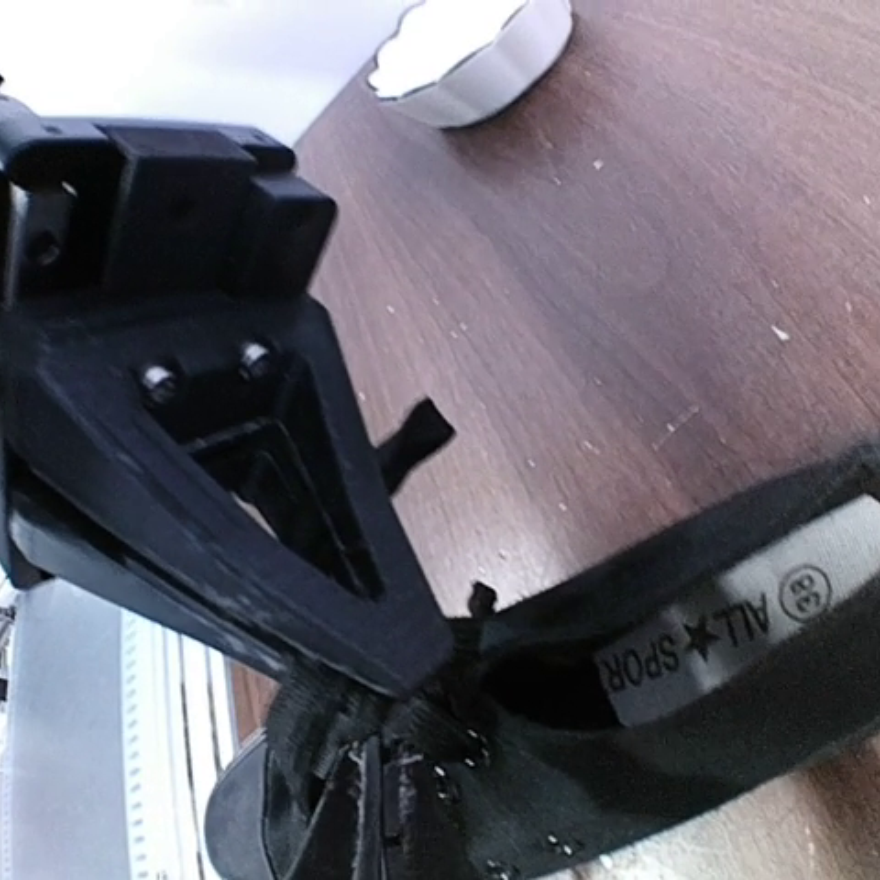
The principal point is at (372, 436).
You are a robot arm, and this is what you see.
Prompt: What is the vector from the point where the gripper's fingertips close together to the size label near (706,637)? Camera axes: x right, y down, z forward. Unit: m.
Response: (0.078, -0.007, 0.036)

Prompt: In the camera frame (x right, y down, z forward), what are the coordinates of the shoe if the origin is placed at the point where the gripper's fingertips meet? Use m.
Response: (0.085, -0.007, 0.028)

